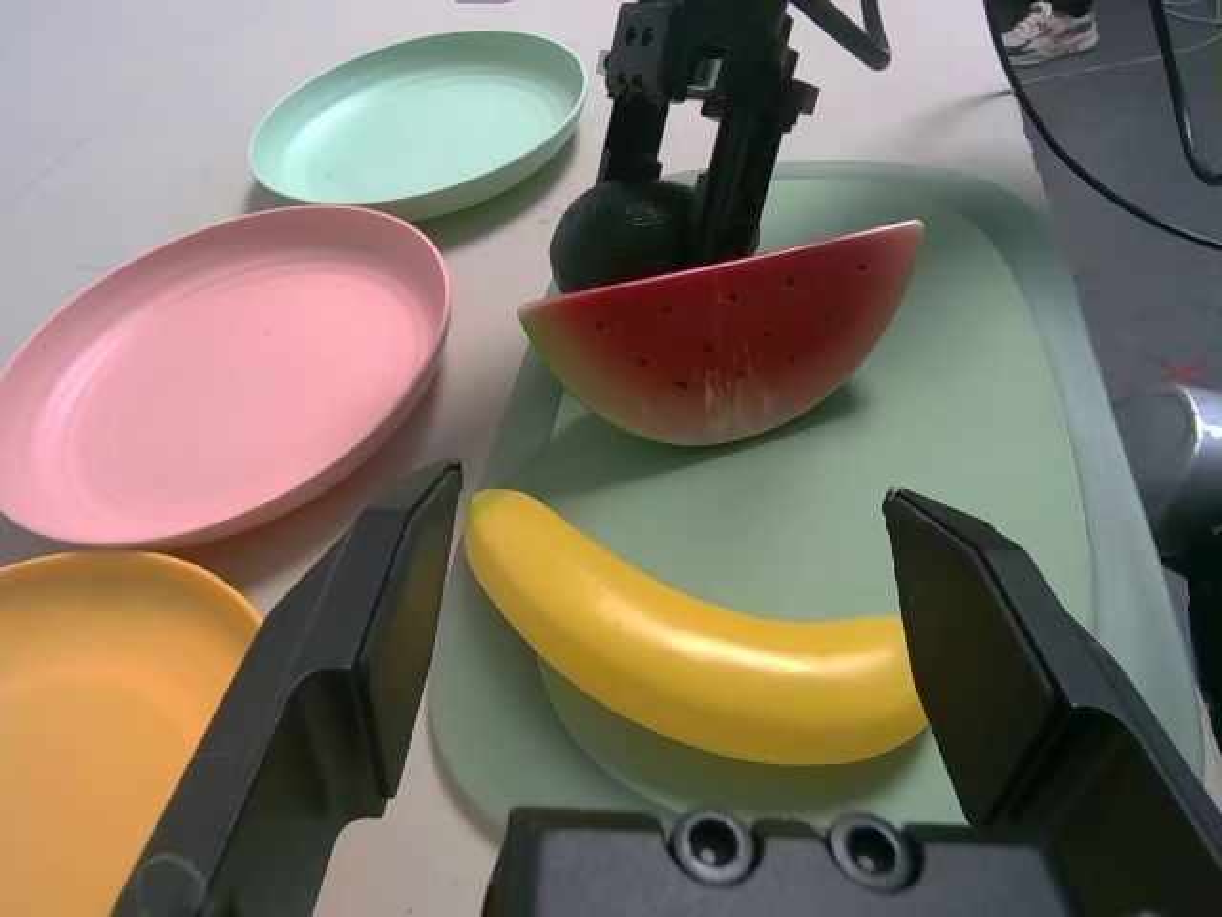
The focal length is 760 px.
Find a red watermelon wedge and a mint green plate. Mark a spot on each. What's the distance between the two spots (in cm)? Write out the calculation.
Red watermelon wedge: pixel (711, 354), depth ≈ 24.9 cm
Mint green plate: pixel (426, 125), depth ≈ 46.8 cm
Offset in the image plane ≈ 22.7 cm
Depth offset = 46.8 - 24.9 = 21.9 cm
Distance = sqrt(offset in the image plane^2 + depth offset^2) = sqrt(22.7^2 + 21.9^2) = 31.5 cm
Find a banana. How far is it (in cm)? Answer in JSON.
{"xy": [739, 686], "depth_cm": 18.1}
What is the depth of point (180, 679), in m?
0.243
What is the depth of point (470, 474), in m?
0.288
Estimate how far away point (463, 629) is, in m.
0.244
